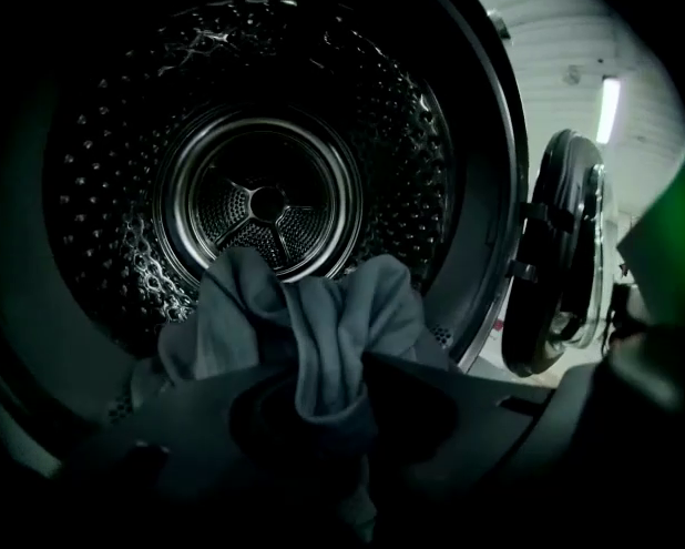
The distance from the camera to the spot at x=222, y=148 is 31.3 cm.
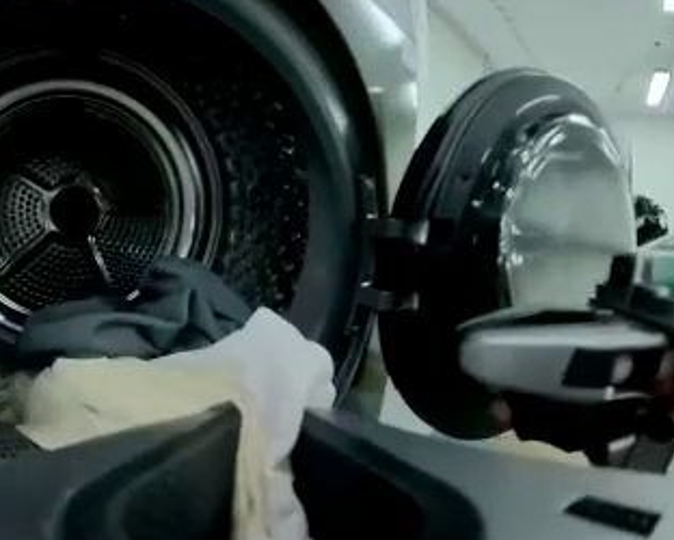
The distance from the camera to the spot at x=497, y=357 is 15.5 cm.
